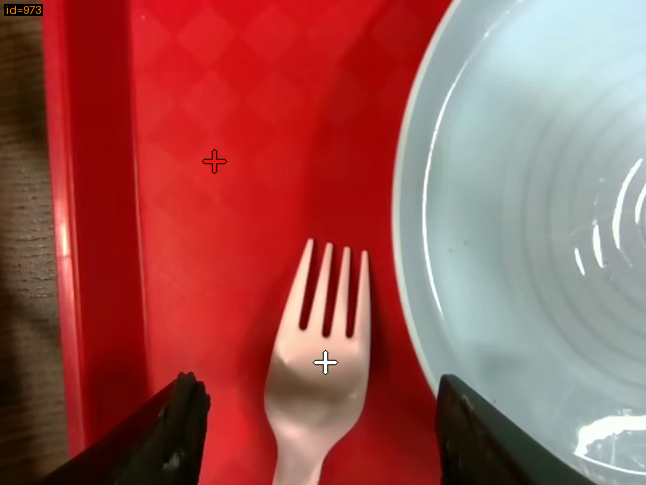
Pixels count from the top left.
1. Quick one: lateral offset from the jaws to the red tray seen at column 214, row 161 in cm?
left: 2.9
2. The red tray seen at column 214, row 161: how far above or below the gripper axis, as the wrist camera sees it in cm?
up: 4.0
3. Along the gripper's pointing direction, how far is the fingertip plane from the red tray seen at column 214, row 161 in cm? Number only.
4.7
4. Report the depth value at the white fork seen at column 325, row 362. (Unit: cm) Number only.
11.5
